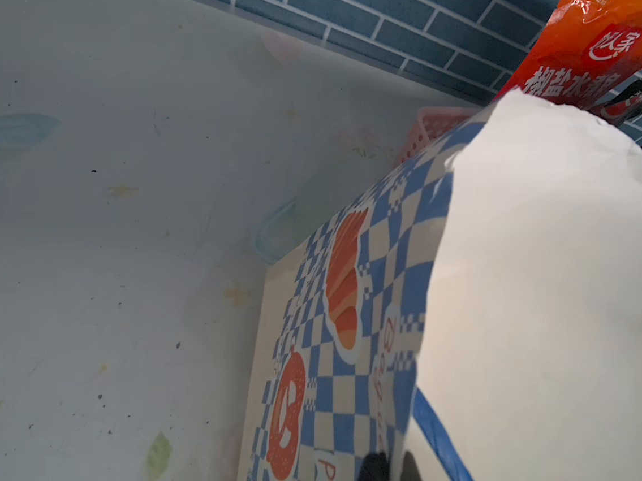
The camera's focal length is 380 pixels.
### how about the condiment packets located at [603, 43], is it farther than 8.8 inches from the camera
yes

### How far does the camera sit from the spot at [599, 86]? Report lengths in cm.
about 36.2 centimetres

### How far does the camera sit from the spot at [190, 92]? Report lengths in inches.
about 17.6 inches

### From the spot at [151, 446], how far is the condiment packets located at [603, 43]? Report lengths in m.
about 0.515 metres

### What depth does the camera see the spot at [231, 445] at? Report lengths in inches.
about 13.4 inches

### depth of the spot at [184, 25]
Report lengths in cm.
about 47.5 centimetres

